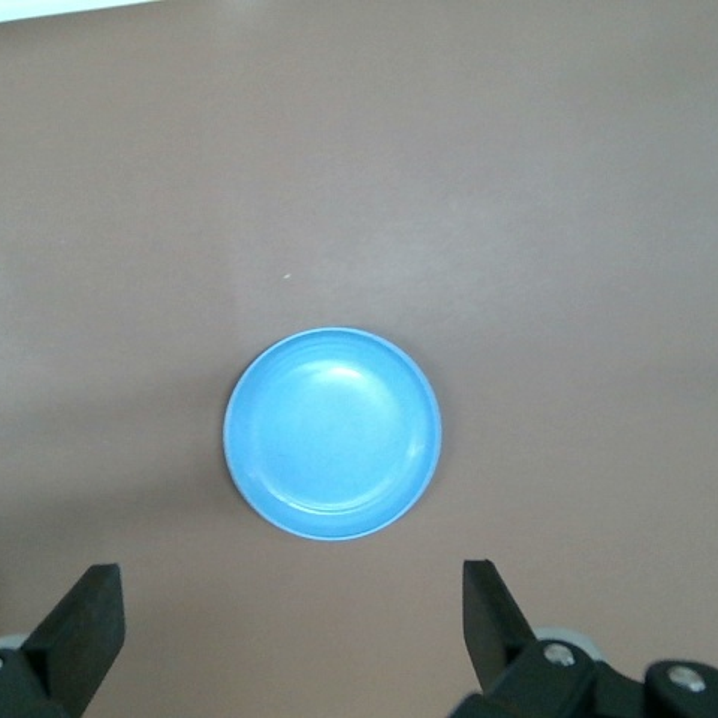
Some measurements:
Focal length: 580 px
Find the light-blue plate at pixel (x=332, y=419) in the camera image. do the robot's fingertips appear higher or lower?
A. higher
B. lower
B
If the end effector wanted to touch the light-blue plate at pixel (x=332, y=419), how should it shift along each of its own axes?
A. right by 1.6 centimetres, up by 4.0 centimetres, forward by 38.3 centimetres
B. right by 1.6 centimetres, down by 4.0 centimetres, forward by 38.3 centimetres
B
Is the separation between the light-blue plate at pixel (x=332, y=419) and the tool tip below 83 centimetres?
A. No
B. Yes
B
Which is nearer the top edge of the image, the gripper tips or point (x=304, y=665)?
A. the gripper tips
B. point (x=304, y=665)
A
